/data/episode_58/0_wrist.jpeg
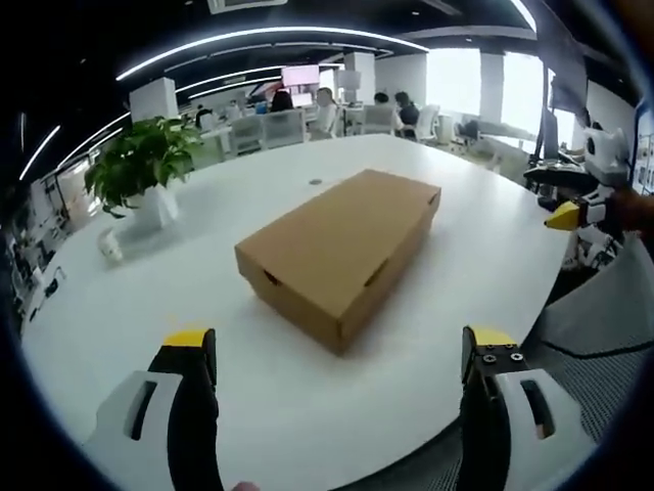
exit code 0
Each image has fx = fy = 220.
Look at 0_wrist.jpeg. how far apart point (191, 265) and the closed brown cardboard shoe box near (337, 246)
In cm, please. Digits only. 30.2
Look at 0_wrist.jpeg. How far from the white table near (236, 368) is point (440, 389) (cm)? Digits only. 22.7
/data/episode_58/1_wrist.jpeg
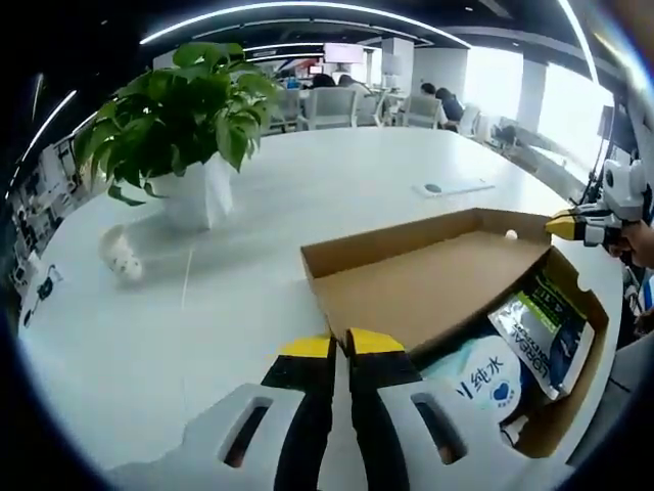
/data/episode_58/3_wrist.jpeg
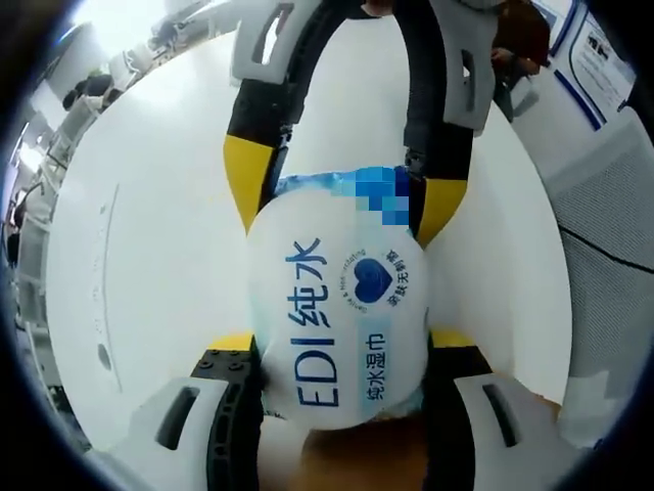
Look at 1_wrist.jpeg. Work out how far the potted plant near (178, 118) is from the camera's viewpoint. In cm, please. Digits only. 19.1
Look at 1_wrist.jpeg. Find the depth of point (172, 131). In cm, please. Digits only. 19.5
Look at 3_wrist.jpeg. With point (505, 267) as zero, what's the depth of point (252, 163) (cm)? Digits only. -7.1
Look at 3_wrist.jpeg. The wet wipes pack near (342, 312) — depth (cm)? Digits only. 7.5
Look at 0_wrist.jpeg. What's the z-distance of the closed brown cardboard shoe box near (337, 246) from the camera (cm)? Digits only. 22.8
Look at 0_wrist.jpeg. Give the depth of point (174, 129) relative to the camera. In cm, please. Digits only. 41.6
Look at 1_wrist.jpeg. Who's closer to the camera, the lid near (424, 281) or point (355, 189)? lid near (424, 281)
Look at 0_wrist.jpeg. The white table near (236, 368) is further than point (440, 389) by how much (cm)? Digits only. 3.0
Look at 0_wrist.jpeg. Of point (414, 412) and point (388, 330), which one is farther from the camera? point (388, 330)
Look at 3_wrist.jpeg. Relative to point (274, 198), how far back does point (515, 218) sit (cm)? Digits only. 6.9
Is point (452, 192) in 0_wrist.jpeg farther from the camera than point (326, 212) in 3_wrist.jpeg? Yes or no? yes
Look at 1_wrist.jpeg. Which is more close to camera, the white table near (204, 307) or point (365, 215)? white table near (204, 307)
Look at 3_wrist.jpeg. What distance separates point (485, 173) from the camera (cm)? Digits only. 17.0
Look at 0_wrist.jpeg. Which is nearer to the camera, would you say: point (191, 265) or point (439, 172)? point (191, 265)
